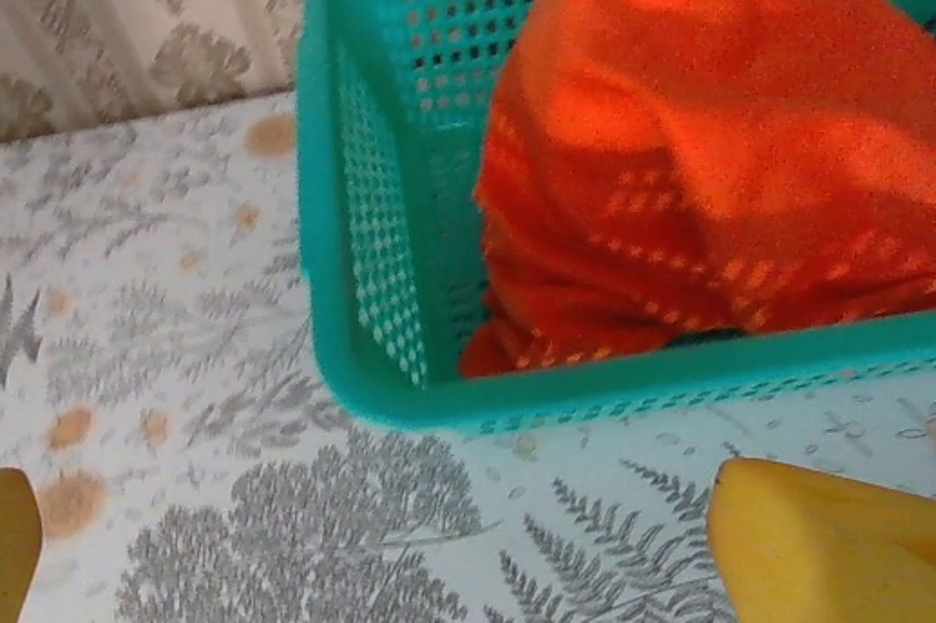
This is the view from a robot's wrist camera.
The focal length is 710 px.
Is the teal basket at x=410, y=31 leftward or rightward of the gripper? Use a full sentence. The side of the gripper that the teal basket at x=410, y=31 is on is the right.
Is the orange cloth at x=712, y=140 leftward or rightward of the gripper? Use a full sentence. The side of the gripper that the orange cloth at x=712, y=140 is on is the right.
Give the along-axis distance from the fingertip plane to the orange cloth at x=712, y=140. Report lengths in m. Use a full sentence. The along-axis distance from the fingertips to the orange cloth at x=712, y=140 works out to 0.159 m.
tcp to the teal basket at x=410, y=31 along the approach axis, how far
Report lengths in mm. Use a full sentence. The forward distance from the fingertips along the tool axis to the teal basket at x=410, y=31 is 329 mm.
